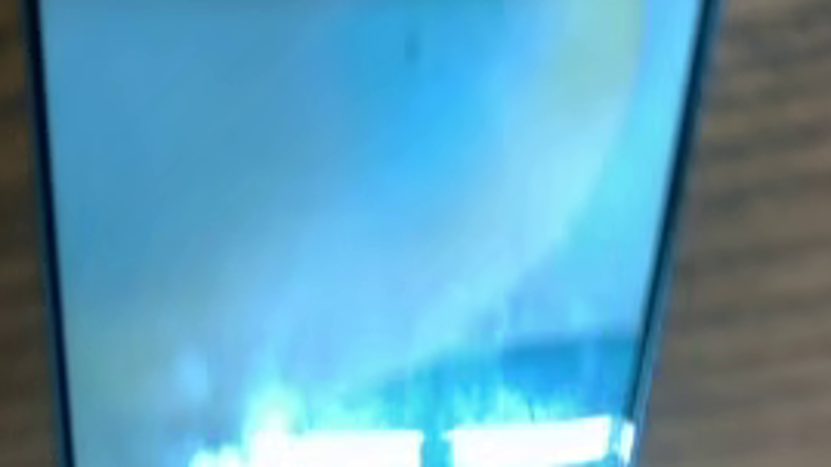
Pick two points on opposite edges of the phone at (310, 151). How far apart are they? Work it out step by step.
Actual span: about 7.3 cm
Opposite edges: (41, 151), (684, 151)
Span in pixels = 684 - 41 = 643 px
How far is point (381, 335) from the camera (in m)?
0.123
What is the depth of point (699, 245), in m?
0.129
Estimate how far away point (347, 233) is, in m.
0.118
